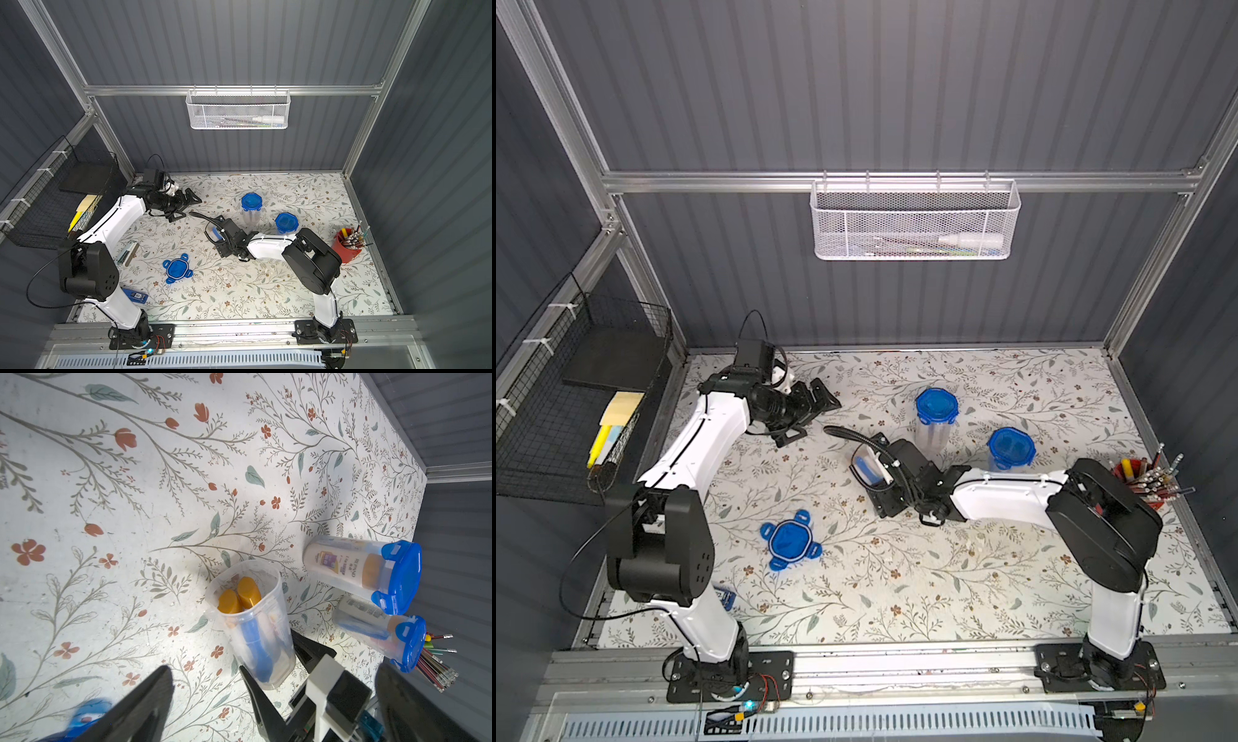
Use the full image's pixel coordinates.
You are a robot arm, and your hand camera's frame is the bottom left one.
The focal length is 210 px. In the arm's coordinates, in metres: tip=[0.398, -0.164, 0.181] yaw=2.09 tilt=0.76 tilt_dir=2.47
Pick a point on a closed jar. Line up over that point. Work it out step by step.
Closed jar: at (359, 568)
Going straight down, the gripper lands at: (169, 585)
Error right in the picture: about 0.200 m
Error up in the picture: about 0.001 m
Picture right, in the arm's axes = (cos(yaw), sin(yaw)) = (cos(2.09), sin(2.09)) = (-0.496, 0.868)
Picture up, in the arm's axes = (-sin(yaw), cos(yaw)) = (-0.868, -0.496)
Move = error right * picture right + error up * picture up = 0.200 * (-0.496, 0.868) + 0.001 * (-0.868, -0.496) = (-0.100, 0.173) m
New position = tip + move = (0.398, -0.164) + (-0.100, 0.173) = (0.298, 0.009) m
Length of the move = sqrt((-0.100)^2 + 0.173^2) = 0.200 m
Lined up already (within 0.02 m)? 0.200 >= 0.02, so no
